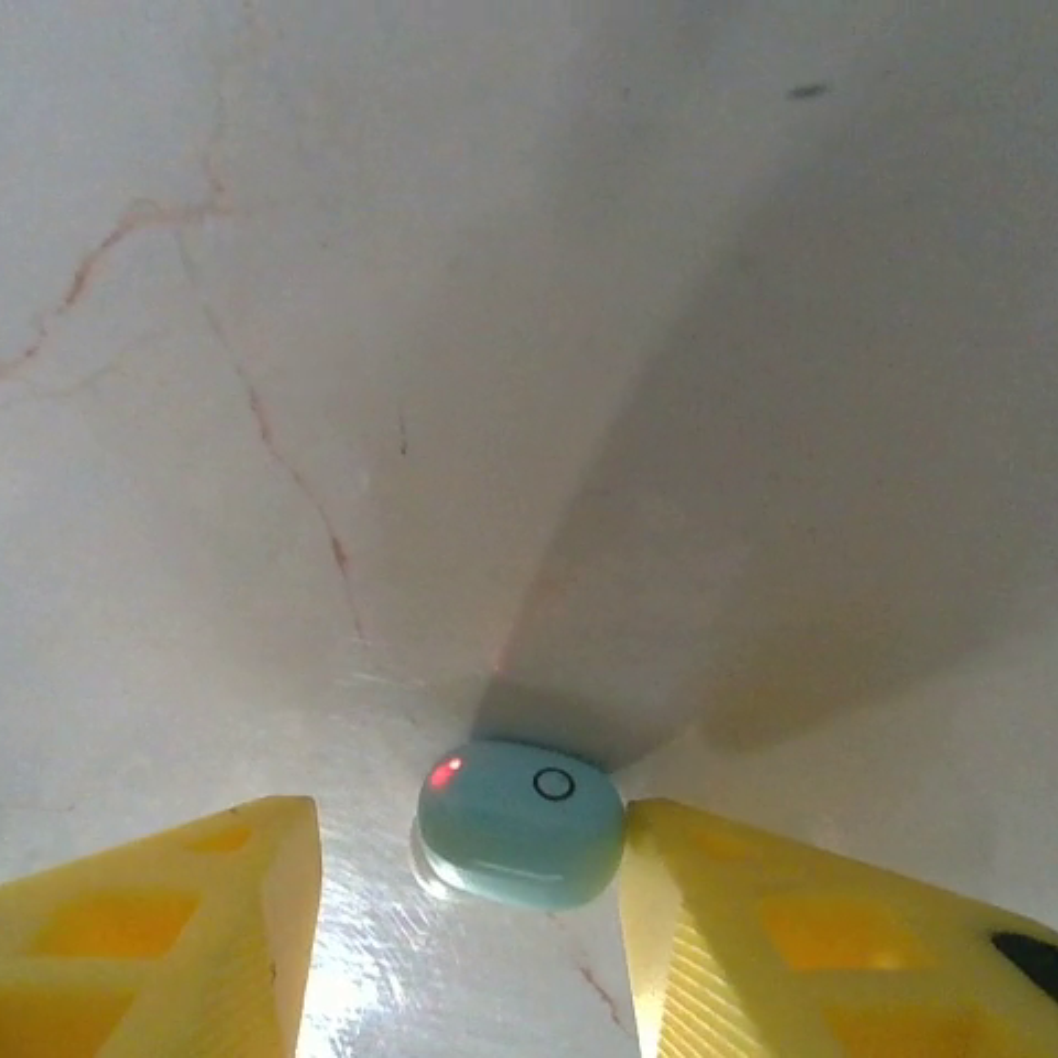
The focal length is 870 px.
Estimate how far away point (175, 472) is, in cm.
8.8
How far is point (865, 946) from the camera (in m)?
0.069
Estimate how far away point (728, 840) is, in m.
0.079
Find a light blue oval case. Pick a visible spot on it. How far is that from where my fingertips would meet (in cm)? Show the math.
Where the fingertips would meet: at (470, 839), depth ≈ 9.4 cm
Light blue oval case: at (519, 825), depth ≈ 8.6 cm
Forward = object depth − fingertip depth = 8.6 − 9.4 = -0.8 cm
Right of the fingertips ≈ 0.5 cm
Down from the fingertips ≈ -0.4 cm
Straight-line distance = √(forward² + right² + down²) = √((-0.8)² + 0.5² + (-0.4)²) = 1.0 cm
